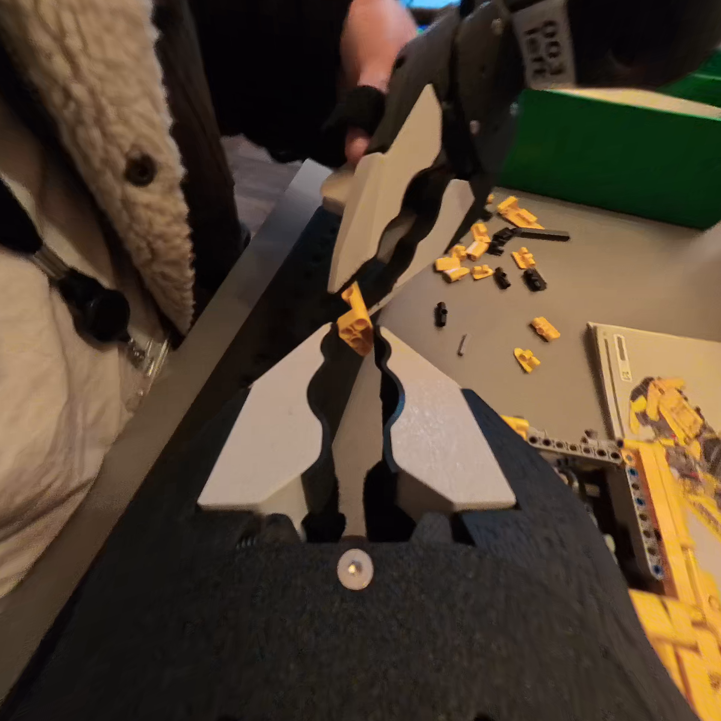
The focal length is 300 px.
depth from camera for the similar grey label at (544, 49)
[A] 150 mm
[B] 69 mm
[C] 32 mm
[A] 150 mm
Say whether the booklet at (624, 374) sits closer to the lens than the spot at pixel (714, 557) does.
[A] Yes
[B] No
[B] No
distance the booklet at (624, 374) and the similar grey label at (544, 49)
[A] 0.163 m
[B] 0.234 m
[B] 0.234 m
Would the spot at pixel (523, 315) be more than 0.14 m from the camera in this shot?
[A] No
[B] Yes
[B] Yes
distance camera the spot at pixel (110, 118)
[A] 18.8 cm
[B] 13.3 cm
[B] 13.3 cm
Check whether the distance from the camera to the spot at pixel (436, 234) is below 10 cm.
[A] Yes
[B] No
[B] No
